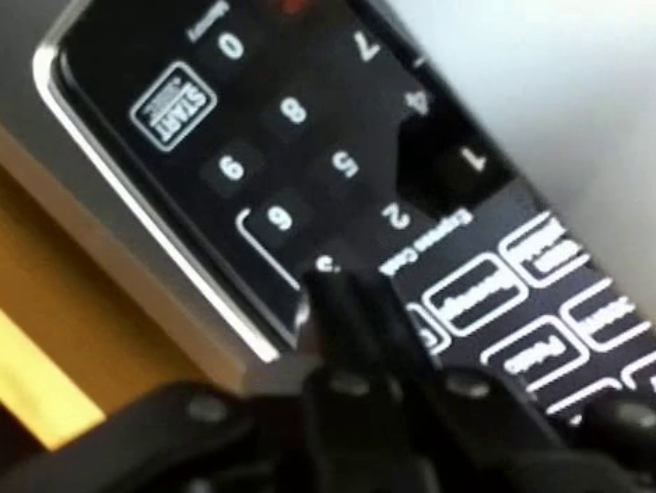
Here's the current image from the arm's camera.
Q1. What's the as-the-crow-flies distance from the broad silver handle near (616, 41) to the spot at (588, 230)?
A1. Close to 1.0 in.

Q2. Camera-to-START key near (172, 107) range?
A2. About 7.9 in from the camera.

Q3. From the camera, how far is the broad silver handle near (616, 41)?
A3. Close to 5.2 in.

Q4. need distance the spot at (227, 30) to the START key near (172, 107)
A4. Best guess: 0.8 in.

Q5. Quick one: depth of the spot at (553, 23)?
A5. Around 5.3 in.

